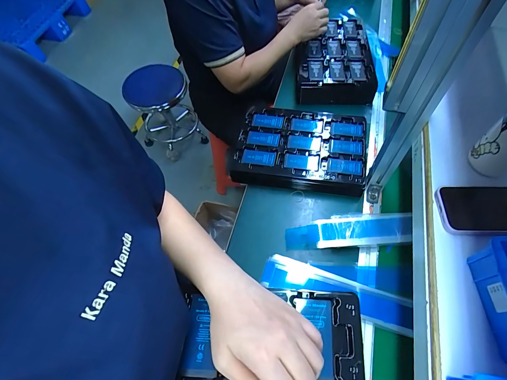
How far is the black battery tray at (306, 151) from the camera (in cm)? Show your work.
Opposite edges: (230, 156), (366, 172)
Physical size ≈ 36.9 cm
Size in pixels = √((366 − 230)² + (172 − 156)²) = 137 px
Focal length ≈ 260 px
Distance from the camera = focal length × physical size / size in pixels = 260 × 36.9 / 137 = 70.0 cm
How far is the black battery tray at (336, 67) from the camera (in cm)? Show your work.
Opposite edges: (336, 18), (336, 104)
Physical size ≈ 28.0 cm
Size in pixels = 104 − 18 = 86 px
Distance from the camera = focal length × physical size / size in pixels = 260 × 28.0 / 86 = 84.7 cm
